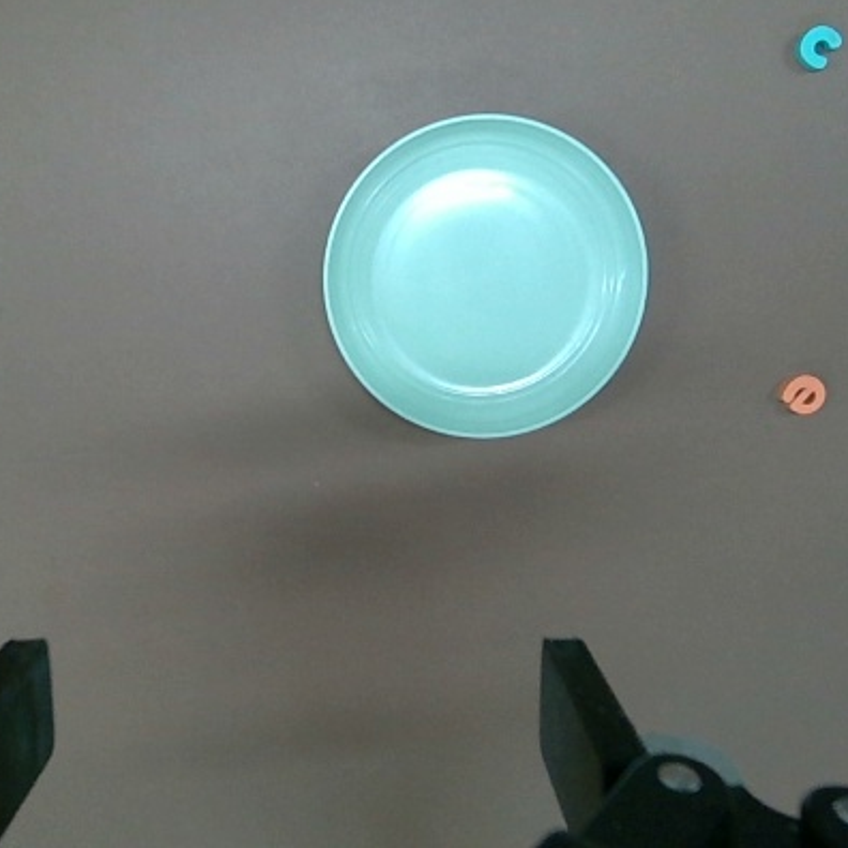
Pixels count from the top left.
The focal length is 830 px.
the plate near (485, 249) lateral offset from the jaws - 9.4 cm to the right.
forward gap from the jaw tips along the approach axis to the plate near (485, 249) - 36.8 cm.
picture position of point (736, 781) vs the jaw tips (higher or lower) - Lower.
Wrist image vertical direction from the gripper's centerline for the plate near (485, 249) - Up.
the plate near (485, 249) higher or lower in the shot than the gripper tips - Higher.
